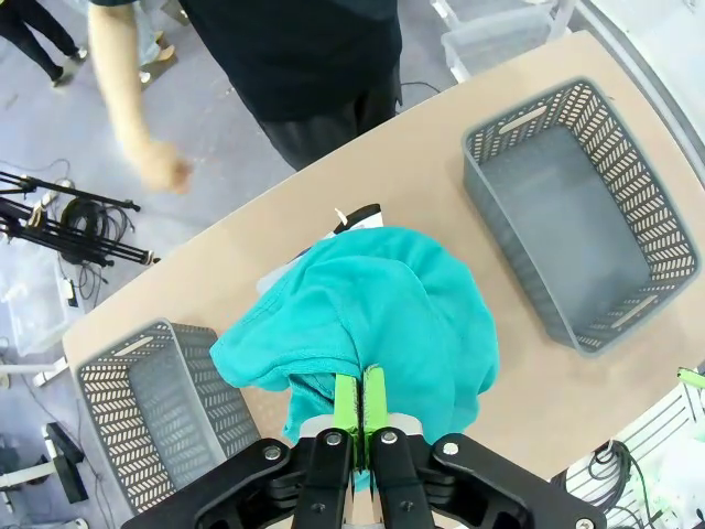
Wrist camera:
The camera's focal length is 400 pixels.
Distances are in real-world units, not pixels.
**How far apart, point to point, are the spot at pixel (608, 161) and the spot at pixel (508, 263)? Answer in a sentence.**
Measured point to point, the spot at pixel (608, 161) and the spot at pixel (508, 263) are 21.7 cm apart.

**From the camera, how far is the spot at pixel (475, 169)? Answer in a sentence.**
The spot at pixel (475, 169) lies at roughly 43.7 cm from the camera.

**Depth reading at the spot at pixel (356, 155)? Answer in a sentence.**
Along the camera's viewing axis, the spot at pixel (356, 155) is 59.5 cm out.

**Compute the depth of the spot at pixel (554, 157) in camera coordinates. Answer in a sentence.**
The distance between the camera and the spot at pixel (554, 157) comes out to 53.4 cm.

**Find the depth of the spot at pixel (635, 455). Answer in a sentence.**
The photo places the spot at pixel (635, 455) at a depth of 56.6 cm.

